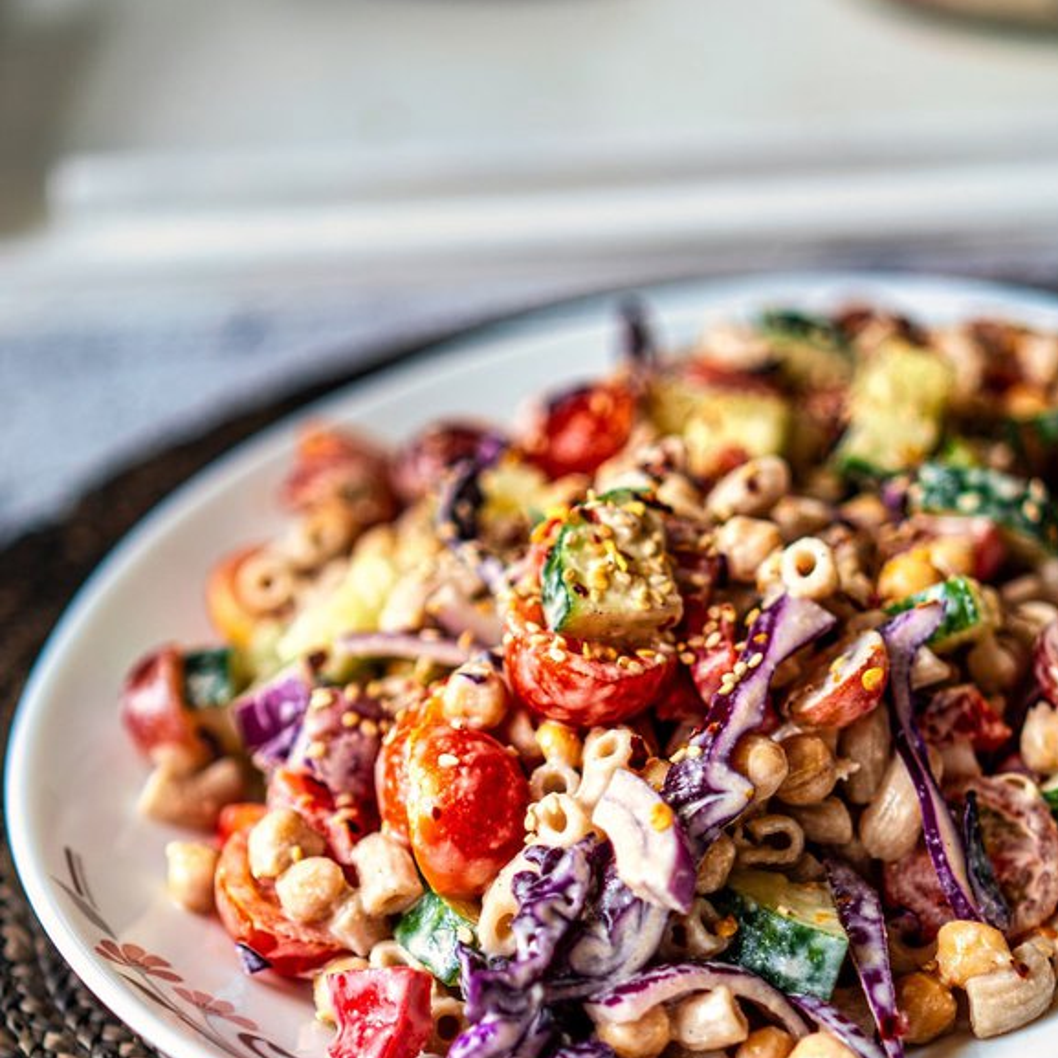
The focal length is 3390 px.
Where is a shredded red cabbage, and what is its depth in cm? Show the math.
Position in the image: (917, 760)
Edge pixels: (897, 615), (958, 919)
Apparent span = √((958 − 897)² + (919 − 615)²) = 310 px
Real span ≈ 5.0 cm
Distance from the camera = focal length × real span ÷ apparent span = 3390 × 5.0 ÷ 310 = 54.7 cm
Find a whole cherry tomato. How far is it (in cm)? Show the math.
Position in the image: (461, 804)
Edge pixels: (431, 703), (473, 895)
Apparent span = √((473 − 431)² + (895 − 703)²) = 197 px
Real span ≈ 3.1 cm
Distance from the camera = focal length × real span ÷ apparent span = 3390 × 3.1 ÷ 197 = 53.3 cm
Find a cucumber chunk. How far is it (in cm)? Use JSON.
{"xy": [994, 503], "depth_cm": 58.9}
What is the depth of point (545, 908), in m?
0.521
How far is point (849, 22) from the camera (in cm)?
95.3
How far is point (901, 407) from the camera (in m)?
0.616
